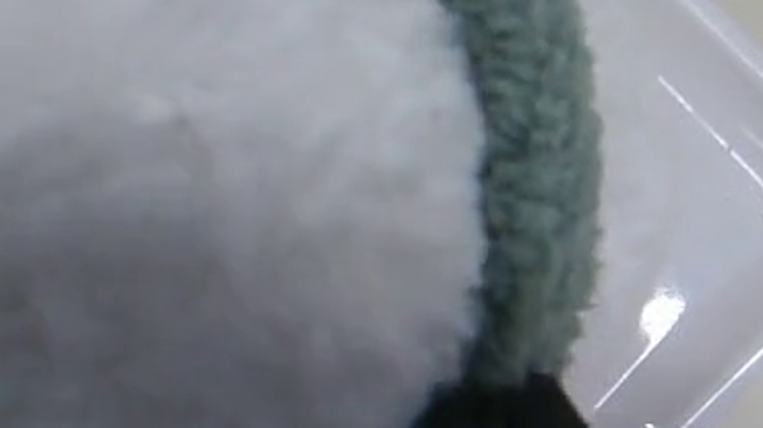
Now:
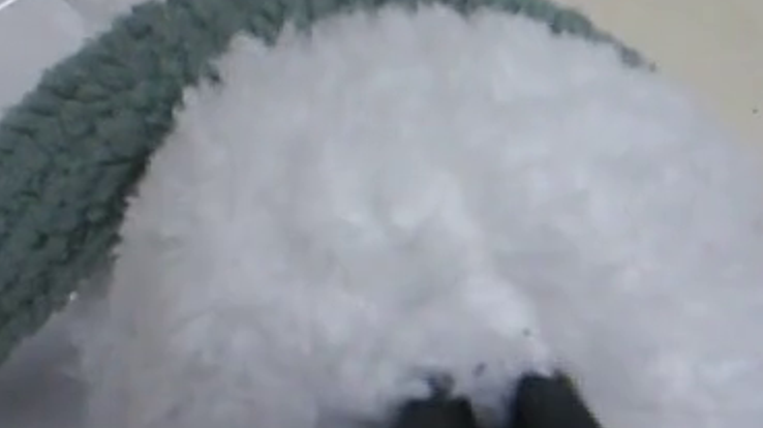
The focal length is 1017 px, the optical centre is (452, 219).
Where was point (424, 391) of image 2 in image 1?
moved
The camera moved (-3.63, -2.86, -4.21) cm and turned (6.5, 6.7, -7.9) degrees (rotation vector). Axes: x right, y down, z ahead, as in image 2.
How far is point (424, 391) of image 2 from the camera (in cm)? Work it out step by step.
Match in image 1: it moved, so can't triangulate
Depth ~ 11.1 cm
